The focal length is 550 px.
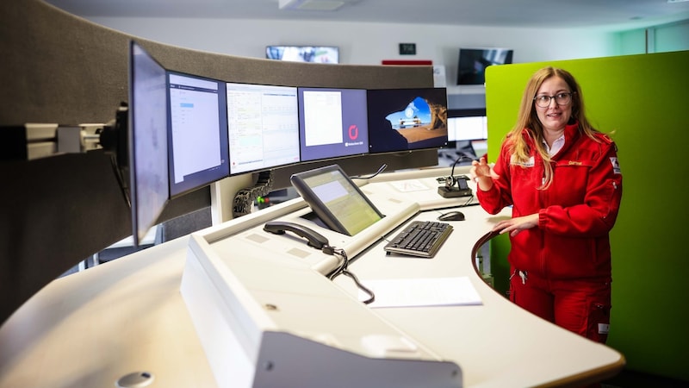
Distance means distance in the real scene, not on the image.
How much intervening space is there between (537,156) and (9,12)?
4.97 ft

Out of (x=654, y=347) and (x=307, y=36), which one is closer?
(x=654, y=347)

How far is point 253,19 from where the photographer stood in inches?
259

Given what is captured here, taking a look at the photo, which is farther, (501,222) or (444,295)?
(501,222)

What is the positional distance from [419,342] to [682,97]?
6.24 ft

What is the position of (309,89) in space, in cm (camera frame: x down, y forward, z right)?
(-42, 220, -14)

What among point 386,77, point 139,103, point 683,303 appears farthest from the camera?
point 386,77

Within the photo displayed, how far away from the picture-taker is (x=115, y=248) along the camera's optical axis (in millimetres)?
2928

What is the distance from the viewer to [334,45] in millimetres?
6980

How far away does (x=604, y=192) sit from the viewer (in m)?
1.70

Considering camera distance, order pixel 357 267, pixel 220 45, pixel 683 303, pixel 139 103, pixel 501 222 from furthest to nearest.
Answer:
pixel 220 45
pixel 683 303
pixel 501 222
pixel 357 267
pixel 139 103

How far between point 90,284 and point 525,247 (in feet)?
4.35

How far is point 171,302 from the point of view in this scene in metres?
1.23

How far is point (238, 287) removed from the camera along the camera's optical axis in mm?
887

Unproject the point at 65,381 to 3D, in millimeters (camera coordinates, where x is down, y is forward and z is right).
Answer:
(298, 873, -444)

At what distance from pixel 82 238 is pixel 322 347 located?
755mm

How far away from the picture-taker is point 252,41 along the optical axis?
6.62m

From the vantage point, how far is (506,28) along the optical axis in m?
8.08

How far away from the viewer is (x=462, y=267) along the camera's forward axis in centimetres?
142

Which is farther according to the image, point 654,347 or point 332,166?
point 654,347

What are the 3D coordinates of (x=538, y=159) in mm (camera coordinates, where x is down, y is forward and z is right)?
(-116, 1819, 643)

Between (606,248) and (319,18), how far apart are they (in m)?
5.60

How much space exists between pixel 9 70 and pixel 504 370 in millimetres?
964
